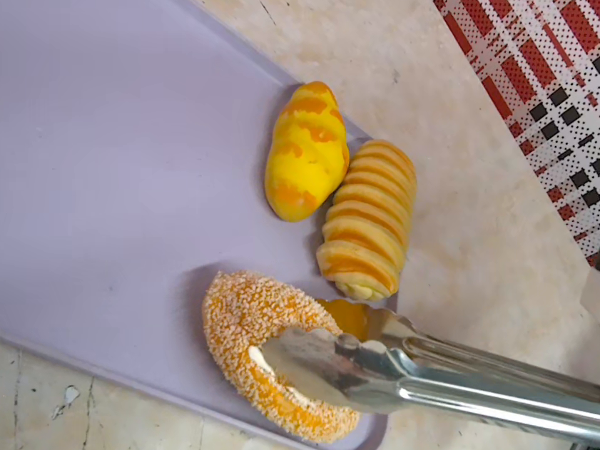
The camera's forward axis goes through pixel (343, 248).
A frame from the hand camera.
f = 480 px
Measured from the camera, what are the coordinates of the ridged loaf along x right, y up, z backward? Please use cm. [1.0, 2.0, -35.3]
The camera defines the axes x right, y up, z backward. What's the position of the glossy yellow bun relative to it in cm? [-3.7, 6.4, -34.3]
